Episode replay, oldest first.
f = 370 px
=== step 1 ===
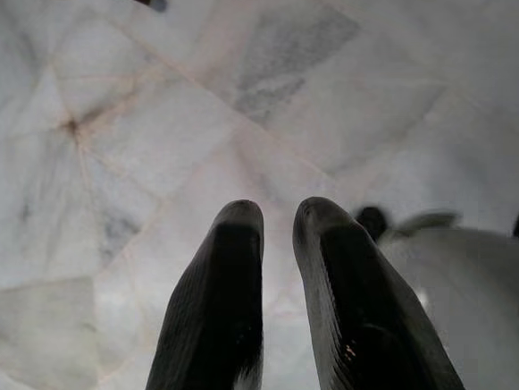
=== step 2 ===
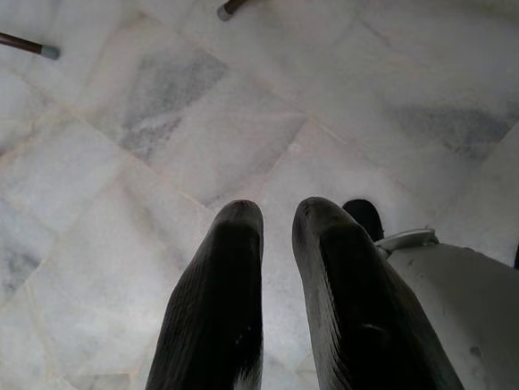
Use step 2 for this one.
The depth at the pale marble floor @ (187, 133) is seventy centimetres.
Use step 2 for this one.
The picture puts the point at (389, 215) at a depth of sixty-four centimetres.
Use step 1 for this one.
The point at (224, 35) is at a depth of sixty-nine centimetres.
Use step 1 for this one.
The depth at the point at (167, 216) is seventy-two centimetres.
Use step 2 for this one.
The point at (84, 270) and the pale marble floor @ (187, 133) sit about thirty-six centimetres from each other.
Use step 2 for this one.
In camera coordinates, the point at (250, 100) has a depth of sixty-eight centimetres.
